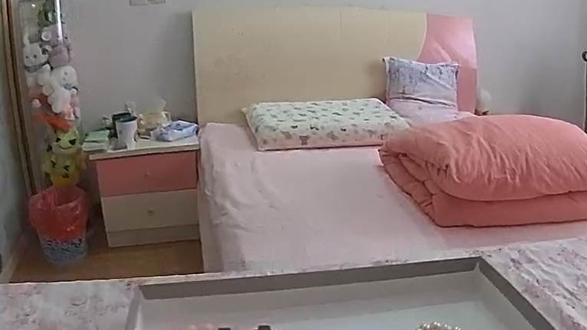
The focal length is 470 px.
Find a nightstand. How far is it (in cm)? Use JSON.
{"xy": [150, 186], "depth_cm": 196.4}
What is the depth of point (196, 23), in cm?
198.2
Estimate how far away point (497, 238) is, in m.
1.141
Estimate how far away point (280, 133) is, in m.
1.790
